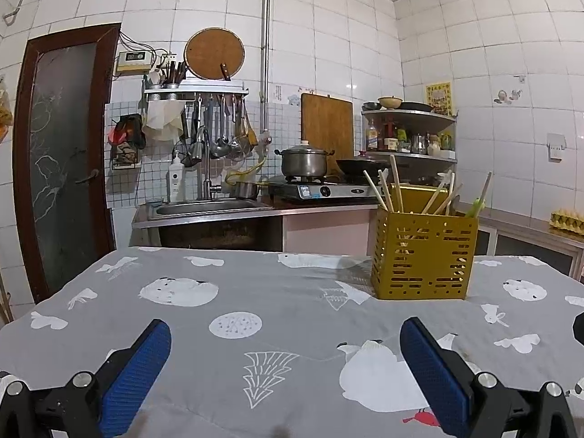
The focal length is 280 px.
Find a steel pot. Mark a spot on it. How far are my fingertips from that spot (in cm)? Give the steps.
Where the fingertips would meet: at (283, 316), depth ≈ 13.1 cm
Steel pot: at (306, 164), depth ≈ 138.7 cm
Ahead = object depth - fingertip depth = 138.7 - 13.1 = 125.6 cm
Right of the fingertips ≈ 11.9 cm
Down from the fingertips ≈ -44.1 cm
Distance = sqrt(ahead^2 + right^2 + down^2) = sqrt(125.6^2 + 11.9^2 + (-44.1)^2) = 133.6 cm
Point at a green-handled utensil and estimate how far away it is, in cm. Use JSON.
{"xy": [477, 205], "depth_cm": 33.7}
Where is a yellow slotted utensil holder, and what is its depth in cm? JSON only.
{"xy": [425, 259], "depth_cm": 36.7}
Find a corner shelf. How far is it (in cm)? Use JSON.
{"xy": [410, 136], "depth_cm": 187.9}
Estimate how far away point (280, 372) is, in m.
0.241
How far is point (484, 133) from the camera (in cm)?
150.2
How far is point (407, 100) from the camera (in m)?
2.069
